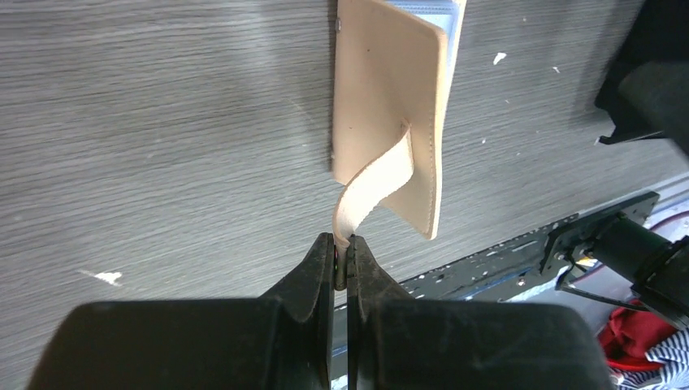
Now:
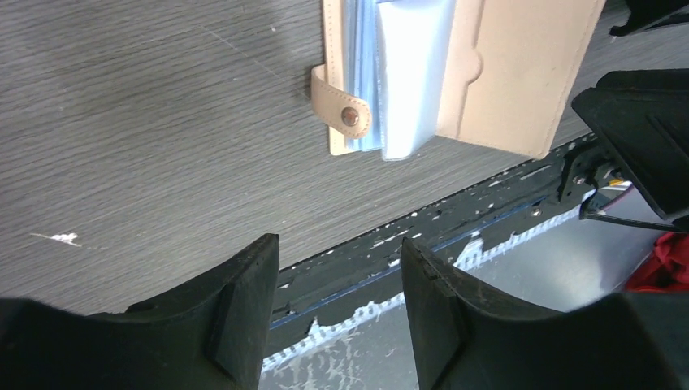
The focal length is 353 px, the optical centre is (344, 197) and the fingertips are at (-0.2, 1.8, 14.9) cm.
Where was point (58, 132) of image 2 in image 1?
[139, 177]
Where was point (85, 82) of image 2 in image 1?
[179, 135]
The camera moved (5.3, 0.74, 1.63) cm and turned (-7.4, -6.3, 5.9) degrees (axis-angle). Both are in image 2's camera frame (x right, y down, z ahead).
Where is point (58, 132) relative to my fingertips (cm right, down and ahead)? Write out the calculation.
Match in image 1: (139, 177)
Lens distortion: small
Corrected for the turn = (139, 177) rotated by (7.4, 6.3, -5.9) degrees = (183, 152)
Parallax in x = 183 - 58 = 125 px
Pixels from centre = 183 - 344 = -161 px
Depth = (focal length · move right - pixels from centre · move ahead) / parallax = (353 · 5.3 - (-161) · 1.63) / 125 = (1870.9 - (-262.43)) / 125 = 2133.33 / 125 = 17.1 cm
Right of the camera ≈ -14.1 cm
Down from the camera ≈ -3.2 cm
From the fingertips = (right, down, depth) - fingertips = (-14.1, -3.2, 17.1) - (-0.2, 1.8, 14.9) = (-13.9, -5.0, 2.2) cm
If I closed now, would that point be between the fingertips? no
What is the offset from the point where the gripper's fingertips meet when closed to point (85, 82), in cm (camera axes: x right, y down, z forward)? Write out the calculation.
Match in image 1: (179, 135)
Lens distortion: small
Corrected for the turn = (179, 135) rotated by (7.4, 6.3, -5.9) degrees = (213, 106)
Parallax in x = 213 - 85 = 128 px
Pixels from centre = 213 - 344 = -131 px
Depth = (focal length · move right - pixels from centre · move ahead) / parallax = (353 · 5.3 - (-131) · 1.63) / 128 = (1870.9 - (-213.53)) / 128 = 2084.43 / 128 = 16.3 cm
Right of the camera ≈ -12.2 cm
Down from the camera ≈ -5.4 cm
From the fingertips = (right, down, depth) - fingertips = (-12.2, -5.4, 16.3) - (-0.2, 1.8, 14.9) = (-12.0, -7.2, 1.4) cm
If I closed now, would that point be between the fingertips? no
